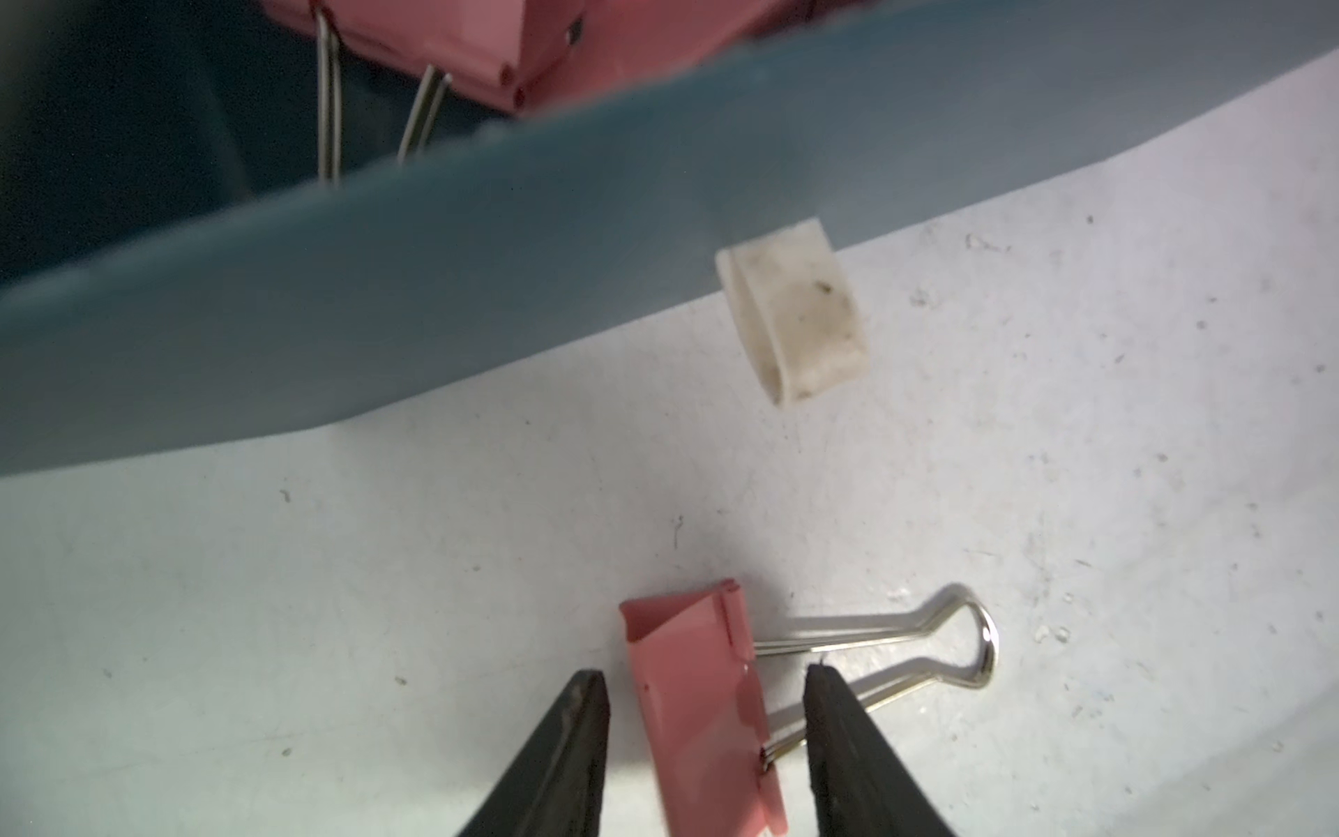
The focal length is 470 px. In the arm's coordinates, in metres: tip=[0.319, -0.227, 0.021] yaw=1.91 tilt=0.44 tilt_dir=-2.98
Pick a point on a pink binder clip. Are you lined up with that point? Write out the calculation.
Pink binder clip: pixel (695, 725)
Where the gripper would land: (692, 686)
Error right in the picture ≈ 0.000 m
Error up in the picture ≈ -0.005 m
Picture right, in the arm's axes = (cos(yaw), sin(yaw)) = (cos(1.91), sin(1.91)) = (-0.333, 0.943)
Picture up, in the arm's axes = (-sin(yaw), cos(yaw)) = (-0.943, -0.333)
Move = error right × picture right + error up × picture up = 0.000 × (-0.333, 0.943) + (-0.005) × (-0.943, -0.333) = (0.005, 0.002) m
Target = tip + move = (0.319, -0.227) + (0.005, 0.002) = (0.324, -0.225) m
Distance to move = √(0.005² + 0.002²) = 0.005 m
Lined up (within 0.02 m)? 0.005 < 0.02, so yes
